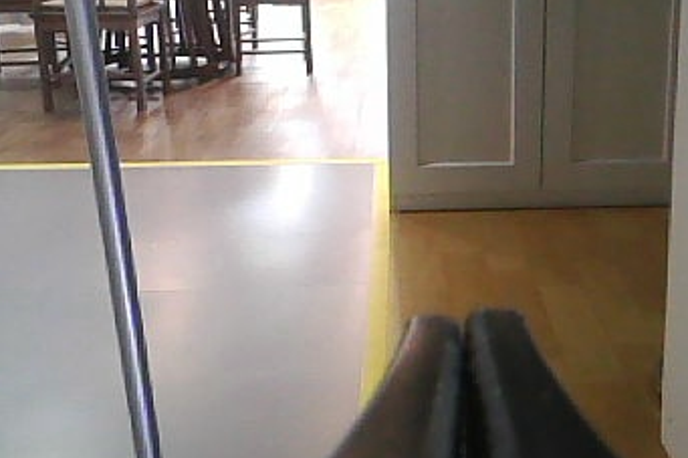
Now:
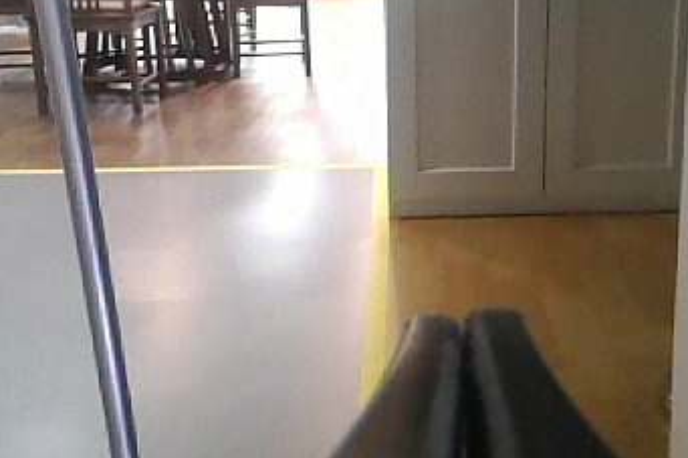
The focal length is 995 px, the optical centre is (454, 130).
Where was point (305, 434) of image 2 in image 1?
[308, 418]
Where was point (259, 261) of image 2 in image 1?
[262, 253]
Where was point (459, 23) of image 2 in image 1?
[458, 20]
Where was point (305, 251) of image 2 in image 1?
[307, 243]
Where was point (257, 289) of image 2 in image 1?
[260, 280]
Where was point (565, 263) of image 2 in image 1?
[562, 255]
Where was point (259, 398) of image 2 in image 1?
[263, 383]
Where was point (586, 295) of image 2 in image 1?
[582, 286]
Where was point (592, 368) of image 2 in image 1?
[587, 355]
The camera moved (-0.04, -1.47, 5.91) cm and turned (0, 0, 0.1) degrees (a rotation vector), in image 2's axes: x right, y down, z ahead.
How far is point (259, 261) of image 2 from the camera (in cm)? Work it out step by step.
Match in image 1: (262, 253)
Lens distortion: small
Corrected for the turn = (262, 253) rotated by (0, 0, -0.1) degrees = (262, 253)
Shift in y = 253 - 261 = -8 px, too small to triangulate
Depth by eye ≈ 277.9 cm
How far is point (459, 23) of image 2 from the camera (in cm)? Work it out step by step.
Match in image 1: (458, 20)
Lens distortion: small
Corrected for the turn = (458, 20) rotated by (0, 0, -0.1) degrees = (458, 20)
Shift in y = 20 - 23 = -3 px, too small to triangulate
Depth by eye ≈ 293.9 cm
